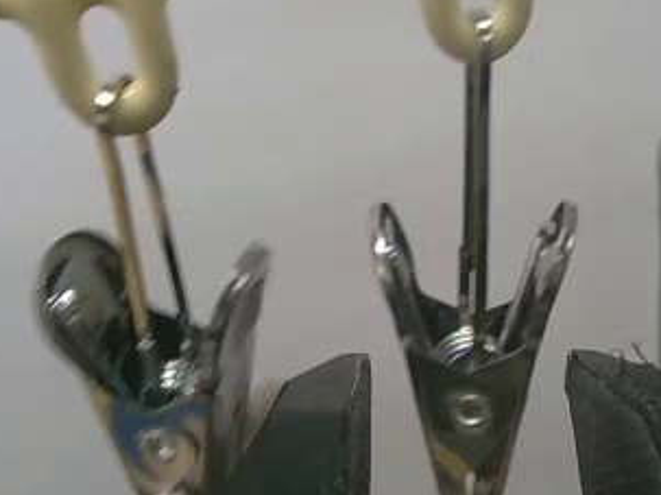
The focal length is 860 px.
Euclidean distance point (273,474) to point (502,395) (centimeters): 6.5
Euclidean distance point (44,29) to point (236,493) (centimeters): 9.1
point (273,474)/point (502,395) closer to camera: point (273,474)
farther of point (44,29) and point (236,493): point (44,29)
